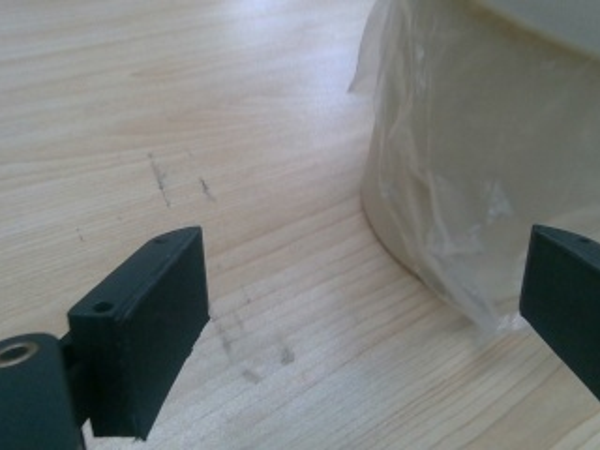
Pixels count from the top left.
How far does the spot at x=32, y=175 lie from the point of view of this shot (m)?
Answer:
0.227
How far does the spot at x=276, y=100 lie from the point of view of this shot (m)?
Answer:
0.278
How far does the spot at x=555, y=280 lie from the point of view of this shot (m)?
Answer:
0.084
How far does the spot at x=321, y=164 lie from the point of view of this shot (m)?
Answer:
0.244
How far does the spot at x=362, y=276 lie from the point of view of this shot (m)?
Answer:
0.200
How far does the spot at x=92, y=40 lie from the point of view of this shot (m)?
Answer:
0.307
